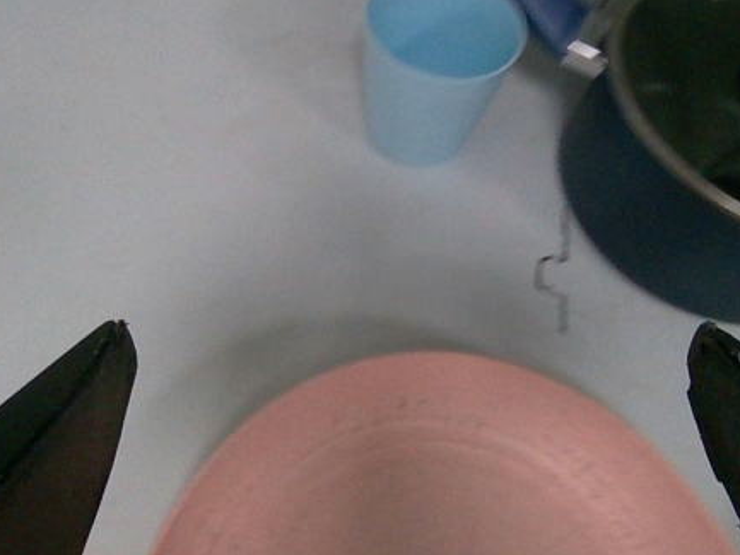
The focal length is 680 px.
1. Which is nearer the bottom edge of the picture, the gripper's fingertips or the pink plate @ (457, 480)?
The pink plate @ (457, 480)
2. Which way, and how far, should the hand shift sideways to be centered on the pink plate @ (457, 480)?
Right 4.3 cm
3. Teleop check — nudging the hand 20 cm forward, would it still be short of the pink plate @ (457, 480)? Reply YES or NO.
NO
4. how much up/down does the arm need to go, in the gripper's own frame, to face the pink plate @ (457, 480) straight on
Down 18.0 cm
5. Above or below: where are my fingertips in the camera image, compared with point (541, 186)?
Below
